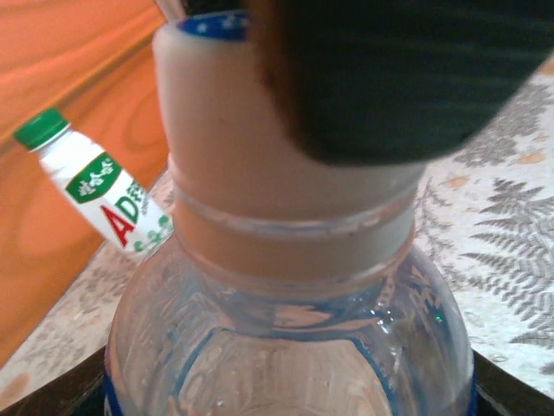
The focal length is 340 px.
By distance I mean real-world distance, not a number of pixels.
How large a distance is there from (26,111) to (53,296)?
0.28 metres

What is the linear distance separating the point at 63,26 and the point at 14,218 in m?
0.31

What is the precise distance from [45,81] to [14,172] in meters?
0.15

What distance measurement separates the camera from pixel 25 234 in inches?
18.77

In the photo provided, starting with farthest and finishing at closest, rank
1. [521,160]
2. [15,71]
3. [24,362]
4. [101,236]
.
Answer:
1. [101,236]
2. [15,71]
3. [24,362]
4. [521,160]

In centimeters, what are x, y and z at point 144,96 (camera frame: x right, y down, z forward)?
(-25.5, -21.2, 64.7)

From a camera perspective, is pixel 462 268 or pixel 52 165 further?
pixel 52 165

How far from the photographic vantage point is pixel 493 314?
0.21 meters

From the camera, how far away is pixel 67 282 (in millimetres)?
515

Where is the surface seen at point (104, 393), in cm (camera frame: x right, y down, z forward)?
(-3.2, 3.4, 6.2)

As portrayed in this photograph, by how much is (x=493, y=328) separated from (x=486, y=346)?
12 millimetres

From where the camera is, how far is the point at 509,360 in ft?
0.61

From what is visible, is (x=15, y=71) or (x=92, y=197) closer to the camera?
(x=92, y=197)

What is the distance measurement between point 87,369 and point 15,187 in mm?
530

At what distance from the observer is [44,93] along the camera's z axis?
1.657 feet

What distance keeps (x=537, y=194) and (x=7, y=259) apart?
60.7cm

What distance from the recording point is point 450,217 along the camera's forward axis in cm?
27.1

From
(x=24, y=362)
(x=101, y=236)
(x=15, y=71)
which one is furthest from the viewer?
(x=101, y=236)

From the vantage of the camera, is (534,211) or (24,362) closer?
(534,211)

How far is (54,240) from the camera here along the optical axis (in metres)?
0.51

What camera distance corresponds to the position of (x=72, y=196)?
297 millimetres

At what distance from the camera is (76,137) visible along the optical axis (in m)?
0.29

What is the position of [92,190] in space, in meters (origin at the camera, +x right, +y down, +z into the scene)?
(-0.163, -0.015, 0.296)
